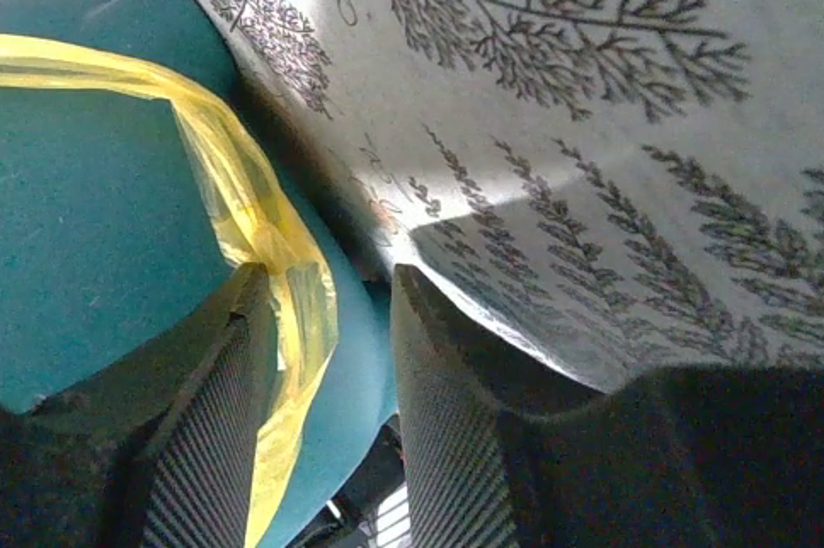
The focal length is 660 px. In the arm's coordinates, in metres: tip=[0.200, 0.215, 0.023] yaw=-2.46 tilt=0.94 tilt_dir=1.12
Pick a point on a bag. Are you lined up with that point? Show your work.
Bag: pixel (259, 227)
Going straight down, the gripper lands at: (388, 222)
Error right in the image ≈ -0.018 m
Error up in the image ≈ -0.002 m
Image right, in the arm's axes = (cos(yaw), sin(yaw)) = (cos(-2.46), sin(-2.46)) = (-0.777, -0.630)
Image up, in the arm's axes = (-sin(yaw), cos(yaw)) = (0.630, -0.777)
Move = error right × image right + error up × image up = -0.018 × (-0.777, -0.630) + (-0.002) × (0.630, -0.777) = (0.013, 0.013) m
Goal = tip + move = (0.200, 0.215) + (0.013, 0.013) = (0.213, 0.228) m
Length of the move = √(0.013² + 0.013²) = 0.018 m
Lined up (within 0.02 m)? 0.018 < 0.02, so yes
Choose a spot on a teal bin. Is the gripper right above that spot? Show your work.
Teal bin: pixel (89, 235)
Going straight down, the gripper lands at: (388, 222)
Error right in the image ≈ -0.035 m
Error up in the image ≈ 0.014 m
Image right, in the arm's axes = (cos(yaw), sin(yaw)) = (cos(-2.46), sin(-2.46)) = (-0.777, -0.630)
Image up, in the arm's axes = (-sin(yaw), cos(yaw)) = (0.630, -0.777)
Move = error right × image right + error up × image up = -0.035 × (-0.777, -0.630) + 0.014 × (0.630, -0.777) = (0.036, 0.011) m
Goal = tip + move = (0.200, 0.215) + (0.036, 0.011) = (0.236, 0.226) m
Length of the move = √(0.036² + 0.011²) = 0.038 m
Lined up (within 0.02 m)? 0.038 ≥ 0.02, so no
